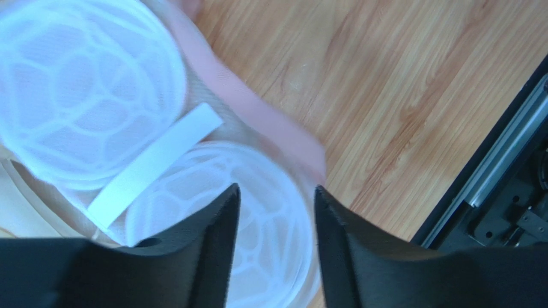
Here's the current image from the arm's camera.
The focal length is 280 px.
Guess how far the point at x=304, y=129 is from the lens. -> 24.6 centimetres.
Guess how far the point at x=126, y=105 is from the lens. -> 22.6 centimetres.
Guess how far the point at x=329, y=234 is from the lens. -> 10.3 centimetres.
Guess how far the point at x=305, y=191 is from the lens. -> 25.3 centimetres.
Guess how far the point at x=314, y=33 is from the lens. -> 23.5 centimetres.
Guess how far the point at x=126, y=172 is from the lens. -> 22.7 centimetres.
